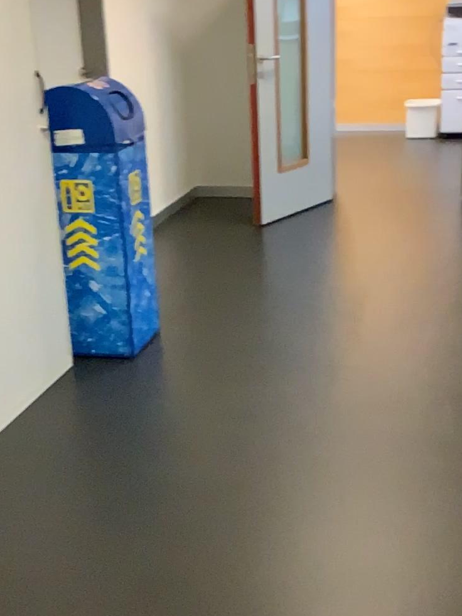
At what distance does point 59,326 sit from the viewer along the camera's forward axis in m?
3.95

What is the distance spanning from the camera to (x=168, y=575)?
2553 millimetres

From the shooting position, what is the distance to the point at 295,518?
280 cm

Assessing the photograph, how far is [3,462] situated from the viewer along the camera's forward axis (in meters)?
3.23

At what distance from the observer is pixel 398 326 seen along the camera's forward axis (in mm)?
4299

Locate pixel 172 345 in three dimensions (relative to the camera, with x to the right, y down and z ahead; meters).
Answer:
(-0.24, 0.16, 4.21)

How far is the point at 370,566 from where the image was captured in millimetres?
2551

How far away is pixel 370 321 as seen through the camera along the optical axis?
14.4 feet

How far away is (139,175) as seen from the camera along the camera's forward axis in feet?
13.3

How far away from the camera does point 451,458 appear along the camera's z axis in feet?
10.2

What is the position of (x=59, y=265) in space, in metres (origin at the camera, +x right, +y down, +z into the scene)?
(-0.68, -0.17, 4.00)

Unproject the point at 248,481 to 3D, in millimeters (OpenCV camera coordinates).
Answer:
(53, 531, 3029)
